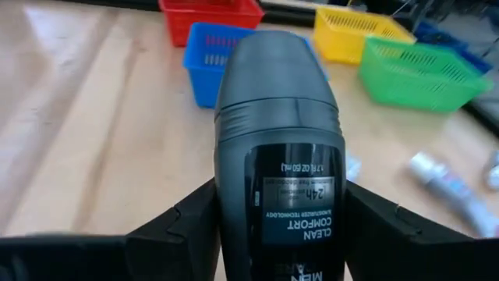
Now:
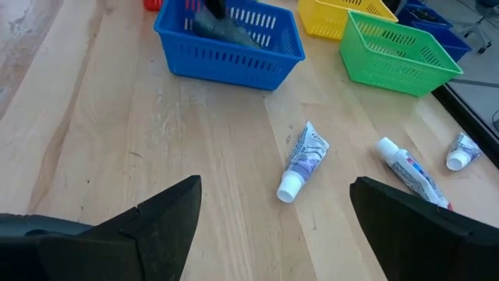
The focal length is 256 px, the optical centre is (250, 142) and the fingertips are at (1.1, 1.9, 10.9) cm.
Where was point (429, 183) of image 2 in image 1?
[473, 201]
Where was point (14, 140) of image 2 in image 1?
[63, 165]
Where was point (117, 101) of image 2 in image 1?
[150, 132]
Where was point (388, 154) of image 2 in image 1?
[423, 171]
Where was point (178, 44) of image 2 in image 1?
[205, 78]
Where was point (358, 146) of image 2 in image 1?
[389, 165]
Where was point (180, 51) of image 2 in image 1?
[207, 85]
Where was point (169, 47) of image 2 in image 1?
[197, 81]
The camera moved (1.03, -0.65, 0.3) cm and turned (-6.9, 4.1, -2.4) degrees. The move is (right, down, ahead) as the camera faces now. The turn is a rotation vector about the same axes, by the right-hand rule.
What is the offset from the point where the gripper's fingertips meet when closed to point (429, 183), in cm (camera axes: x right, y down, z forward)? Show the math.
Match in image 1: (473, 201)
Lens distortion: small
With the camera's turn undone = (473, 201) rotated by (6.9, -4.1, 2.4) degrees = (437, 175)
Shift in x = 437 - 429 = 8 px, too small to triangulate
Depth by eye: about 24.7 cm
Right of the camera: about 17.6 cm
Down from the camera: about 4.0 cm
From the fingertips = (right, down, depth) - fingertips = (17.6, 4.0, 24.7) - (1.1, 1.9, 10.9) = (16.5, 2.1, 13.8) cm
Between the fingers? no
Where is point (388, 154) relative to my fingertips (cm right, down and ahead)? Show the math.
Match in image 1: (423, 171)
Lens distortion: small
With the camera's turn undone = (423, 171) rotated by (6.9, -4.1, 2.4) degrees = (396, 146)
Shift in x = 396 - 388 = 8 px, too small to triangulate
Depth by eye: about 26.5 cm
Right of the camera: about 14.5 cm
Down from the camera: about 1.2 cm
From the fingertips = (right, down, depth) - fingertips = (14.5, 1.2, 26.5) - (1.1, 1.9, 10.9) = (13.4, -0.7, 15.6) cm
Between the fingers? no
